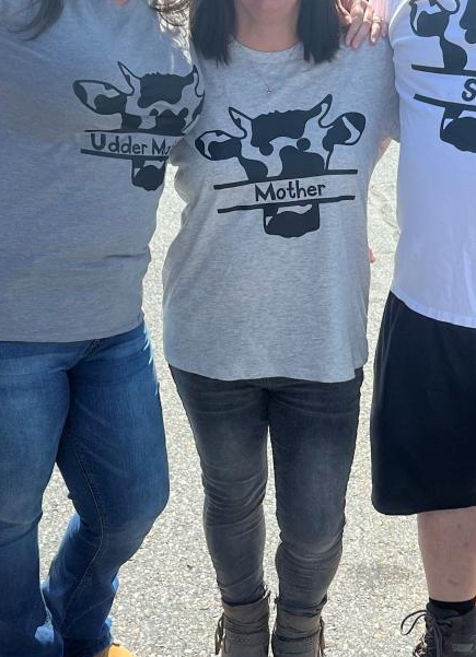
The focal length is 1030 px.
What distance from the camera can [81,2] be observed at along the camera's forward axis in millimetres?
1857

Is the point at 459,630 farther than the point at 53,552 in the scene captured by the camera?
No

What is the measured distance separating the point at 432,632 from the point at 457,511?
0.29m

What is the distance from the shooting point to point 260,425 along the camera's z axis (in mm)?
2297

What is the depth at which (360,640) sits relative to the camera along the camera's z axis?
8.77 ft

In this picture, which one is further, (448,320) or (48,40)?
(448,320)

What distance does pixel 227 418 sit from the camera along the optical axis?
87.9 inches

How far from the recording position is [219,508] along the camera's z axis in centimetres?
235

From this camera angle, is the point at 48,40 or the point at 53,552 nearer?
the point at 48,40

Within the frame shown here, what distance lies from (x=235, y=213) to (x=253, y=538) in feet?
2.52

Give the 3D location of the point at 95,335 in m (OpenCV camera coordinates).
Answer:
(-0.28, 0.01, 2.05)

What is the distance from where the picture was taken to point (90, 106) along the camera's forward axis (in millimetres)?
1854

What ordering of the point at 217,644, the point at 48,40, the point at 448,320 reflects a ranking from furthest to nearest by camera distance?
the point at 217,644
the point at 448,320
the point at 48,40

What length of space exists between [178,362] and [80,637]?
710mm

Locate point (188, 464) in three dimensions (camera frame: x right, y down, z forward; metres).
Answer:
(-0.15, 0.43, 3.41)

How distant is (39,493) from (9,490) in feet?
0.29

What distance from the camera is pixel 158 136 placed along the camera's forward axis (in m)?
1.95

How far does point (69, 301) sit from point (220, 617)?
1.06m

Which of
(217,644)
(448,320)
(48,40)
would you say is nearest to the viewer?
(48,40)

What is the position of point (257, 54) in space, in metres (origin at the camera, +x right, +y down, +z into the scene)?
(0.04, -0.56, 2.05)

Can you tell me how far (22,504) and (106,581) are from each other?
39cm

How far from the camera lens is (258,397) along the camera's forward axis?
2.25m

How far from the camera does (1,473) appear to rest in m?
2.03
